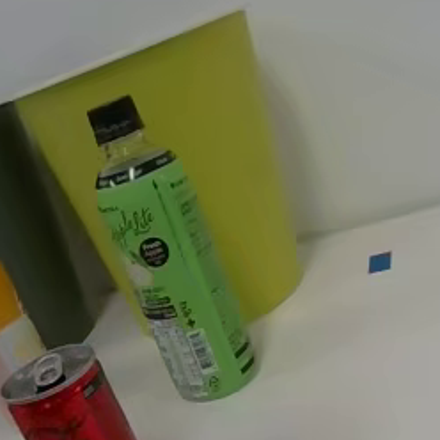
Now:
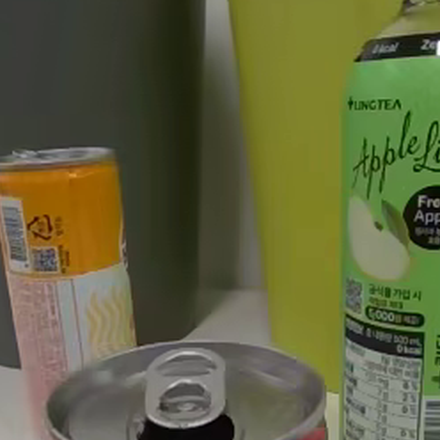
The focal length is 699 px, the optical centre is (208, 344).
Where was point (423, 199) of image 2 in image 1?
[145, 246]
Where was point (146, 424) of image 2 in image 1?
[37, 387]
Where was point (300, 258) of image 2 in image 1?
hidden
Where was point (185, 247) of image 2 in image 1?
[66, 281]
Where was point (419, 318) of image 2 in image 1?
[167, 298]
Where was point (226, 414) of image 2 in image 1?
[63, 373]
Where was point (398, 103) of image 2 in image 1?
[116, 207]
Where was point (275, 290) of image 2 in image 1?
[125, 292]
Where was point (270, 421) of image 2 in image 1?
[76, 371]
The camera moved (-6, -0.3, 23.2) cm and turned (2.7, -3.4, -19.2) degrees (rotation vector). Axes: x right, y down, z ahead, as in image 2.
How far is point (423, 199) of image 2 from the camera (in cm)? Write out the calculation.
Same point in image 1: (145, 246)
Lens distortion: small
With the camera's turn undone = (145, 246) rotated by (-2.7, 3.4, 19.2) degrees = (216, 271)
Shift in x = 216 − 423 = -207 px
Pixels from centre = 216 − 208 = 8 px
Depth = (focal length × move right − pixels from centre × move ahead) / shift = (699 × (-6) − 8 × 23.2) / (-207) = (-4194 − 185.6) / (-207) = -4379.6 / (-207) = 21.2 cm
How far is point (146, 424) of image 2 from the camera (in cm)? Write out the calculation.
Same point in image 1: (37, 387)
Lens distortion: small
With the camera's turn undone = (37, 387) rotated by (-2.7, 3.4, 19.2) degrees = (69, 368)
Shift in x = 69 − 146 = -77 px
Pixels from centre = 69 − 208 = -139 px
Depth = (focal length × move right − pixels from centre × move ahead) / shift = (699 × (-6) − (-139) × 23.2) / (-77) = (-4194 − (-3224.8)) / (-77) = -969.2 / (-77) = 12.6 cm
